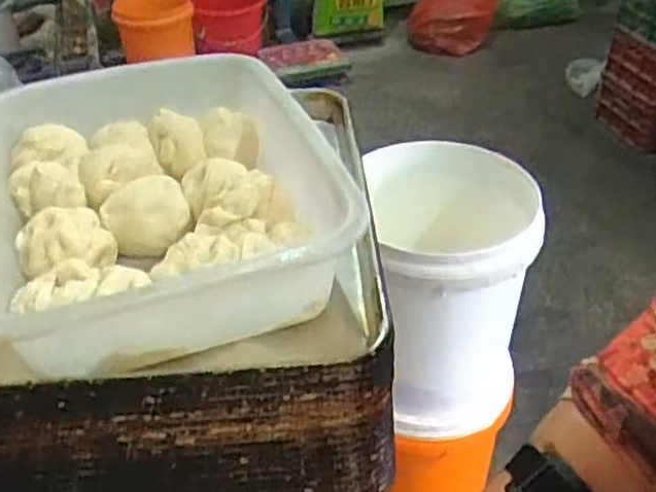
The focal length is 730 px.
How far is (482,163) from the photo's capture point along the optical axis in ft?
3.83

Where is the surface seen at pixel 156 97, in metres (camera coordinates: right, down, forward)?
(-0.161, -0.140, 0.689)

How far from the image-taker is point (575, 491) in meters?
0.40

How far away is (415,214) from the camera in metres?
1.16

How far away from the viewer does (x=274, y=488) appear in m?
0.53

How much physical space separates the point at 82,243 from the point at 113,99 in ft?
0.63

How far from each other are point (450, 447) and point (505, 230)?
14.52 inches

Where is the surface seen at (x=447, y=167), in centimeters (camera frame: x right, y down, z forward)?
(19.0, -12.6, 116.7)

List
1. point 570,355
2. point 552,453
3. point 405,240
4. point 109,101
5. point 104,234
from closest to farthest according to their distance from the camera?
1. point 552,453
2. point 104,234
3. point 109,101
4. point 405,240
5. point 570,355

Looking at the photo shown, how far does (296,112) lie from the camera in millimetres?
588

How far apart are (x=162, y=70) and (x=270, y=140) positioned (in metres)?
0.15

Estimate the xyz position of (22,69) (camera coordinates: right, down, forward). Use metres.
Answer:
(-0.843, -0.487, 2.028)

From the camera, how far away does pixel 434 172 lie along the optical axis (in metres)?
1.16

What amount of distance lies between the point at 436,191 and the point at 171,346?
743 millimetres

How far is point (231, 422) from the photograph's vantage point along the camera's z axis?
48.3 cm

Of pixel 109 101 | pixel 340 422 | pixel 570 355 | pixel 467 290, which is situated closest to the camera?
pixel 340 422

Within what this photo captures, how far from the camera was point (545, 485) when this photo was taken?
405 mm

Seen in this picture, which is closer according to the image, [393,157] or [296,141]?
[296,141]

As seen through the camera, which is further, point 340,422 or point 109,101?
point 109,101

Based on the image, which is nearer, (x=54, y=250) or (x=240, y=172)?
(x=54, y=250)

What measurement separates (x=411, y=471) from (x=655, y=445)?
86.0 centimetres

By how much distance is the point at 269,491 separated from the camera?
1.752 ft

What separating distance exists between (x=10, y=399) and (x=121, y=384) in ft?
0.22
